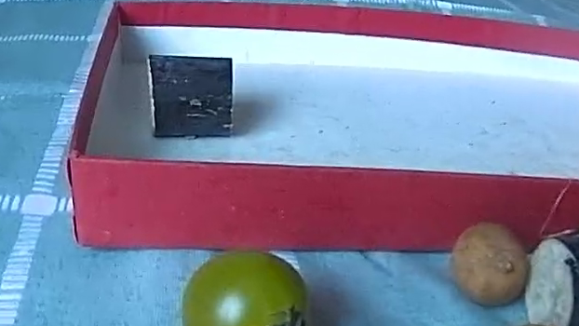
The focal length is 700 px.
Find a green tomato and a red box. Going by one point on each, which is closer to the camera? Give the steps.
Green tomato: at (244, 305), depth ≈ 16.9 cm
Red box: at (383, 129), depth ≈ 31.4 cm
Depths: 16.9 < 31.4
Closer: green tomato
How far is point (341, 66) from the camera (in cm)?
37.7
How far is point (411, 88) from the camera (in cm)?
35.7
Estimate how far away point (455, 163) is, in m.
0.290
